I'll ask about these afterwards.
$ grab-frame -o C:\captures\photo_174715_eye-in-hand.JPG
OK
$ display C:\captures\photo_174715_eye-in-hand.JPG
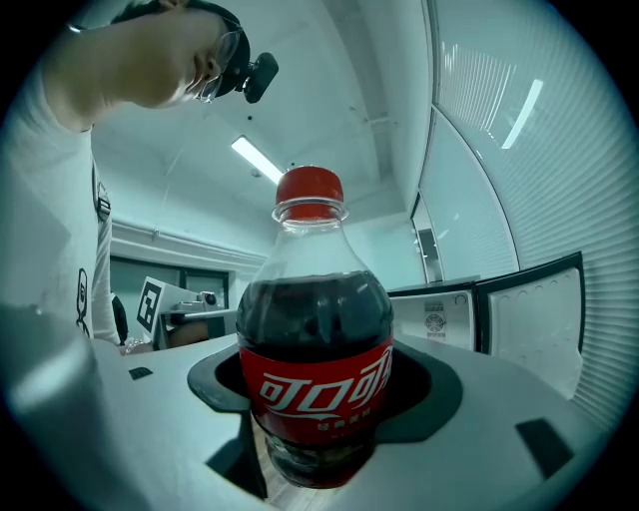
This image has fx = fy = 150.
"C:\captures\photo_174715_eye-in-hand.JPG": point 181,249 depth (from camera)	6 feet
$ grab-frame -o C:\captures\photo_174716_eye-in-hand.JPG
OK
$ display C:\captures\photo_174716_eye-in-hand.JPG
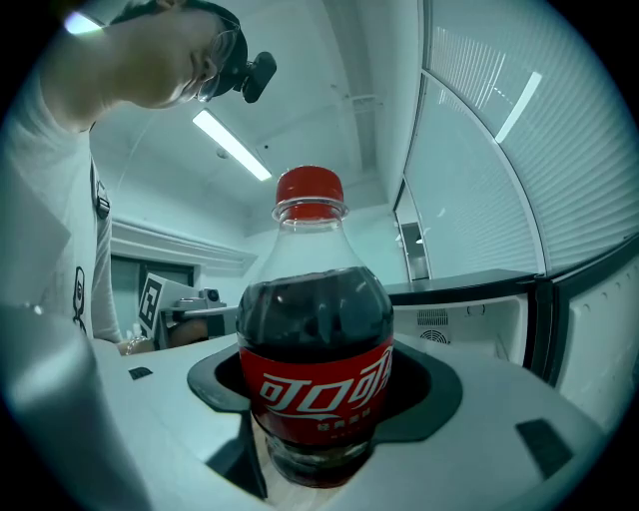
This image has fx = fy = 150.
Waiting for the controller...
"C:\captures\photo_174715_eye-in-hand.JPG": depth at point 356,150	7 feet
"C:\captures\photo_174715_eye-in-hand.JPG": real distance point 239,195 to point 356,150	8 feet
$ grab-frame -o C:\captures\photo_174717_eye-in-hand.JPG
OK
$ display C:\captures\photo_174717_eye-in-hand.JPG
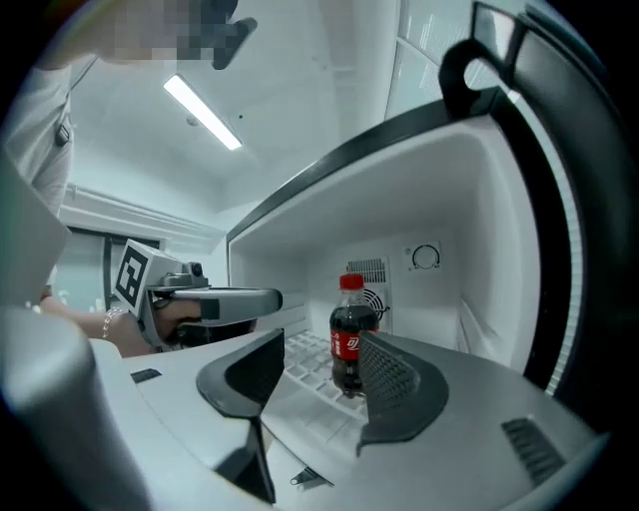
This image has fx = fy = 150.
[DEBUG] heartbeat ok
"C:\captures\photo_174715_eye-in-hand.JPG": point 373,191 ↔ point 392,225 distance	3 feet
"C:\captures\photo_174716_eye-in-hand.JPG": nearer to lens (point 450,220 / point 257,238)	point 450,220
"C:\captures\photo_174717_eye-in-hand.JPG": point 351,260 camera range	1 foot
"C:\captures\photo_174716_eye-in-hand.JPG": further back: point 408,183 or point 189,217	point 189,217
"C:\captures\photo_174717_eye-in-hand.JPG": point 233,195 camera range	9 feet
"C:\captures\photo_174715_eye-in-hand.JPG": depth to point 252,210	10 feet
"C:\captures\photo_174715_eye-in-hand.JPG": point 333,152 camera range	7 feet
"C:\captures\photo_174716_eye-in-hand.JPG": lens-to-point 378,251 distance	8 feet
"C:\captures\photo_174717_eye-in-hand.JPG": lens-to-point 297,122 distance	6 feet
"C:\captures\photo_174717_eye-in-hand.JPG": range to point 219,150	7 feet
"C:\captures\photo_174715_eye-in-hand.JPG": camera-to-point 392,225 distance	9 feet
